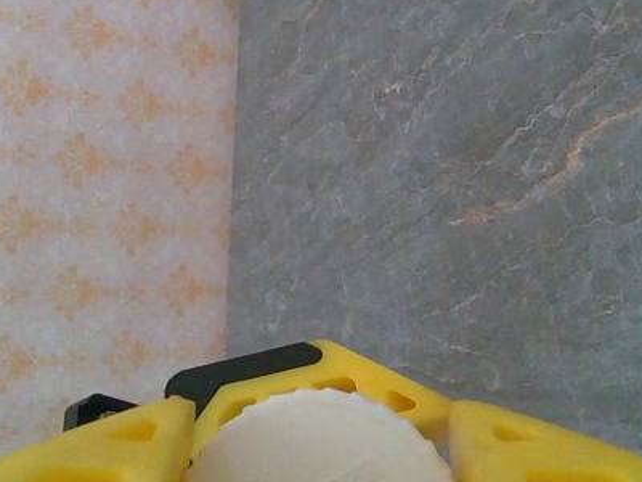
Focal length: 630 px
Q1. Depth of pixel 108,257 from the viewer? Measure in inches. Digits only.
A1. 28

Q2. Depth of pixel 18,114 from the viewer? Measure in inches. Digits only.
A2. 25

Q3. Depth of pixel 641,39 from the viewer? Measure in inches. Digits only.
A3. 12

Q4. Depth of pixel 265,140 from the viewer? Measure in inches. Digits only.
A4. 25

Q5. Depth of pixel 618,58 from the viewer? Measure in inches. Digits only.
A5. 12

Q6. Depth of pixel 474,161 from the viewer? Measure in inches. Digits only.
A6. 15

